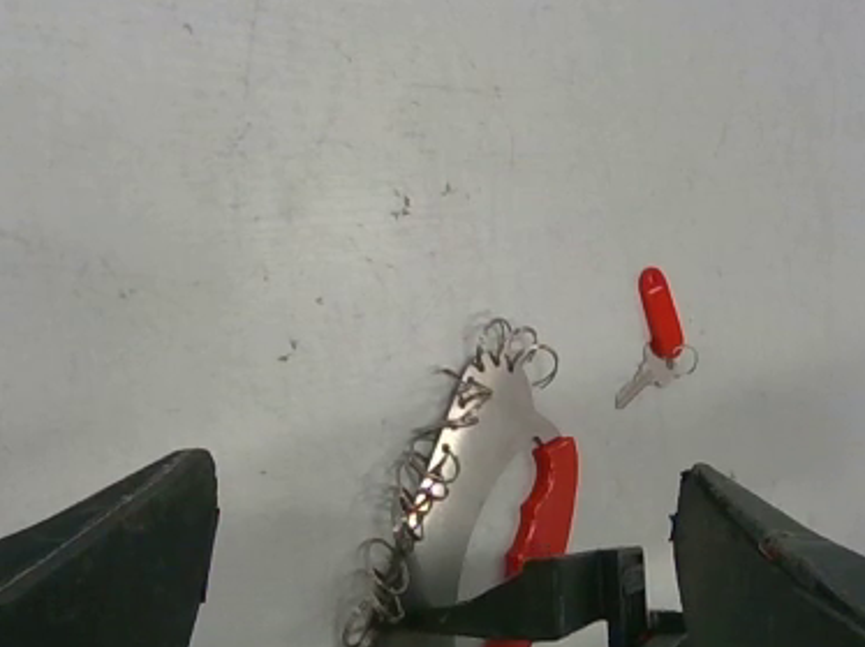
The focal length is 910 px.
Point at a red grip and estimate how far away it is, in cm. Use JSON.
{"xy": [664, 326], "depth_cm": 46.9}
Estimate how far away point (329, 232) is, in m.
0.338
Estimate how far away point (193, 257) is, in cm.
30.1
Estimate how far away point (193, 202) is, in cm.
30.2
